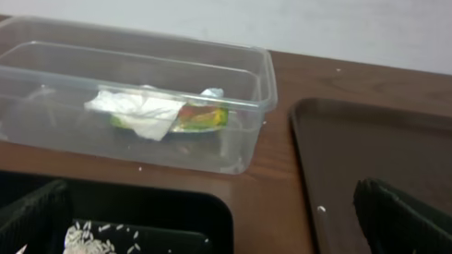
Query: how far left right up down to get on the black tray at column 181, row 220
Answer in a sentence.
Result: Relative to where the gripper currently aims, the black tray at column 181, row 220 lies 2.9 centimetres to the left and 14.1 centimetres down.
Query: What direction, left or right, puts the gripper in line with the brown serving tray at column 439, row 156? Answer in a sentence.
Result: Relative to my fingers, the brown serving tray at column 439, row 156 is on my right.
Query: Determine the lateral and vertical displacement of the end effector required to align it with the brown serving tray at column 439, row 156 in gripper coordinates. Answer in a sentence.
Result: The in-plane displacement from the gripper axis to the brown serving tray at column 439, row 156 amounts to 28.6 centimetres to the right and 17.3 centimetres down.
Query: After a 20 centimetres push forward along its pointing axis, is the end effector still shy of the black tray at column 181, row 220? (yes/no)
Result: No.
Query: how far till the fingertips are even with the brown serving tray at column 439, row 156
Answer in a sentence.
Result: The forward distance from the fingertips along the gripper's pointing direction to the brown serving tray at column 439, row 156 is 23.2 centimetres.
